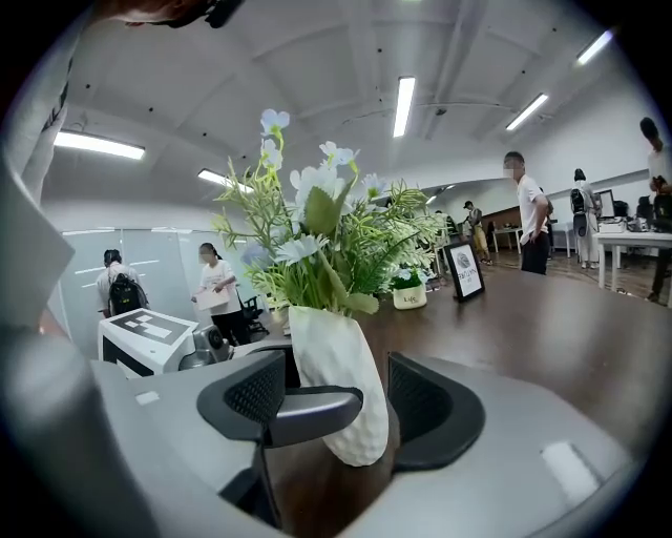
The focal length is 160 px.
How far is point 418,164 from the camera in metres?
3.04

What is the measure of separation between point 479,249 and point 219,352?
5.11 meters

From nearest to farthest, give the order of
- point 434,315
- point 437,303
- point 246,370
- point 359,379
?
point 246,370 < point 359,379 < point 434,315 < point 437,303

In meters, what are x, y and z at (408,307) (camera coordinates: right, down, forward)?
(0.264, 0.125, 0.538)

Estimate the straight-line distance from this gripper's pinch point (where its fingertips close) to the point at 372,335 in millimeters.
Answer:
366

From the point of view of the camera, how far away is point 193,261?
2563mm

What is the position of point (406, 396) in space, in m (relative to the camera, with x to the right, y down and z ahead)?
(0.037, 0.064, 0.066)

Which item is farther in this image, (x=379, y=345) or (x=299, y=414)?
(x=379, y=345)

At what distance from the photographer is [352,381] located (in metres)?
0.10

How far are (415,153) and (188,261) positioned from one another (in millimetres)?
5458

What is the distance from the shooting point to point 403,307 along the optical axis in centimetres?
54.7

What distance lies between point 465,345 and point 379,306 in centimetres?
40.2

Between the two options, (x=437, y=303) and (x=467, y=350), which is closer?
(x=467, y=350)

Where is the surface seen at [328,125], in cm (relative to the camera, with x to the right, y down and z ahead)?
(-15.3, -286.3, 242.2)

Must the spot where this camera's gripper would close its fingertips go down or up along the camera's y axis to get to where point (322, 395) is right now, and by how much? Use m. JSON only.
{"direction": "down", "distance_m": 0.022}

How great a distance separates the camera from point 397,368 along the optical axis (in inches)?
3.02

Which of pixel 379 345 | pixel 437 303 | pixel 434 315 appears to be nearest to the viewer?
pixel 379 345

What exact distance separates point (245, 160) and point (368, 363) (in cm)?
422.1

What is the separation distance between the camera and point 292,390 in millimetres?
89

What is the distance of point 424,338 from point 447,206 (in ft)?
17.49

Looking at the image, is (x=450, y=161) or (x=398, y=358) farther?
(x=450, y=161)

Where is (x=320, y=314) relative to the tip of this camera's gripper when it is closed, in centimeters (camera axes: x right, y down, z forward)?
(-0.3, -2.5, -0.3)

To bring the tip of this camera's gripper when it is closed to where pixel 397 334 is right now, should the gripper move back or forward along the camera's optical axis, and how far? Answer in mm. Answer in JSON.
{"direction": "forward", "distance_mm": 294}

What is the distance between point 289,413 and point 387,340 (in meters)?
0.37

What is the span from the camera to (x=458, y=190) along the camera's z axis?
3776mm

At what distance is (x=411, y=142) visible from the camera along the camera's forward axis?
2.93 metres

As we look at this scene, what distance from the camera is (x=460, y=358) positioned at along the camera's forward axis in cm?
23.3
